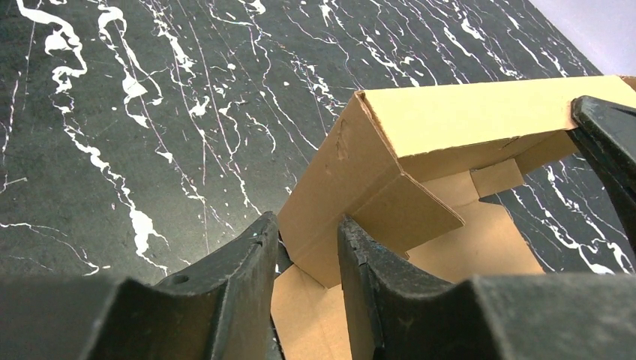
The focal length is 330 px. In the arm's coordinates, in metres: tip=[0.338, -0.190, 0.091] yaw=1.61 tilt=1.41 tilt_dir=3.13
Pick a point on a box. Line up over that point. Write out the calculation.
Box: pixel (431, 146)
Going straight down, the gripper lands at: (268, 265)
Error right in the picture ≈ 0.031 m
Error up in the picture ≈ 0.014 m
Picture right, in the arm's axes = (cos(yaw), sin(yaw)) = (cos(1.61), sin(1.61)) = (-0.039, 0.999)
Picture up, in the arm's axes = (-sin(yaw), cos(yaw)) = (-0.999, -0.039)
Move = error right * picture right + error up * picture up = 0.031 * (-0.039, 0.999) + 0.014 * (-0.999, -0.039) = (-0.015, 0.030) m
New position = tip + move = (0.338, -0.190) + (-0.015, 0.030) = (0.323, -0.160) m
Length of the move = sqrt((-0.015)^2 + 0.030^2) = 0.034 m
Lined up to begin with (within 0.02 m)? 0.034 >= 0.02, so no
